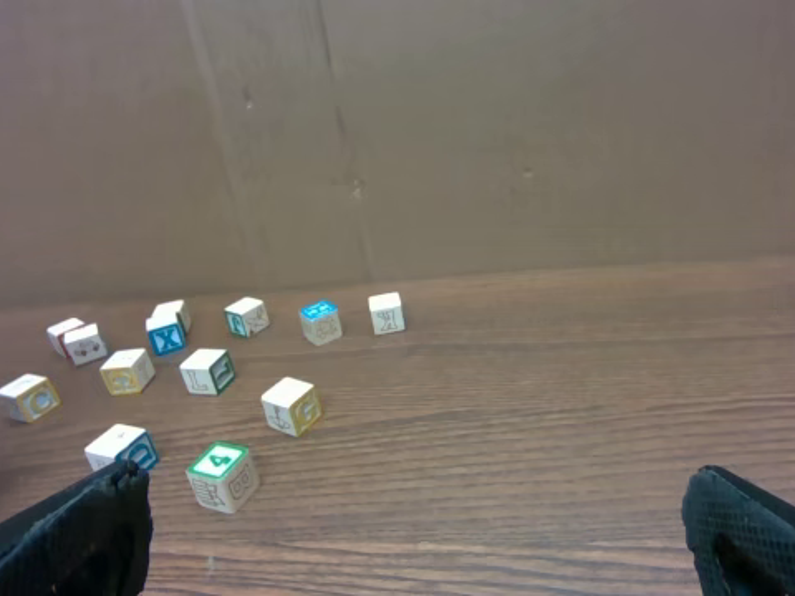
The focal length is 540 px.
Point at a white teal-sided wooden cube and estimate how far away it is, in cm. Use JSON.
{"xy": [222, 472], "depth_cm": 33.5}
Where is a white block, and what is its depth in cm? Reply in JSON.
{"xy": [292, 406], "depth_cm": 39.4}
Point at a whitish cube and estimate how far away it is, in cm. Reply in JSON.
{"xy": [27, 396], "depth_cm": 46.4}
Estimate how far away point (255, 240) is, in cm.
65.4
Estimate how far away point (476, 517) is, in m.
0.317
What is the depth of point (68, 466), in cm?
40.7
